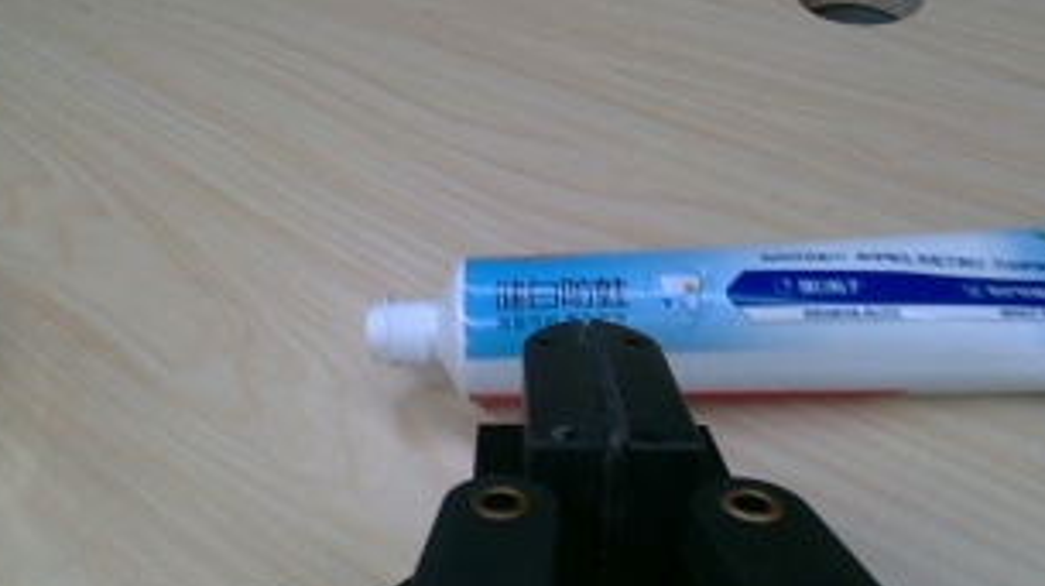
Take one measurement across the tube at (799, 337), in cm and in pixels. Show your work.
Actual size: about 3.7 cm
Edges: (798, 244), (800, 391)
Size in pixels = sqrt((800 - 798)^2 + (391 - 244)^2) = 147 px
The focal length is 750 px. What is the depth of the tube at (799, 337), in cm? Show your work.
Depth = focal length * actual size / size in pixels = 750 * 3.7 / 147 = 18.9 cm
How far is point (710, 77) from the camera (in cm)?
28.0
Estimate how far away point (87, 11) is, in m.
0.372
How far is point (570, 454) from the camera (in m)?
0.078
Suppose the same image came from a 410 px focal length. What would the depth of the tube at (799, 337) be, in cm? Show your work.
Depth = focal length * actual size / size in pixels = 410 * 3.7 / 147 = 10.3 cm
